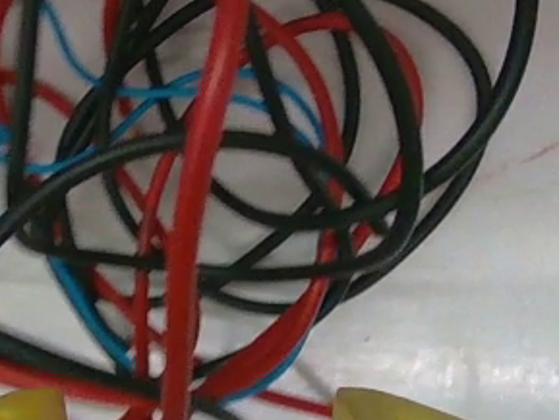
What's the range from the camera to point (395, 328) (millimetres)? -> I'd say 173 millimetres.
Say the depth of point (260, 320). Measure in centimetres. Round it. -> The depth is 18 centimetres.
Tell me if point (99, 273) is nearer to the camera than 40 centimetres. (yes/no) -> Yes.
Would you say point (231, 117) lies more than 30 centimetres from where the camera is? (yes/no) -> No.
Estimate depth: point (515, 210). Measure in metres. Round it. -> That's 0.16 metres.
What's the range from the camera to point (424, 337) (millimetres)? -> I'd estimate 173 millimetres.
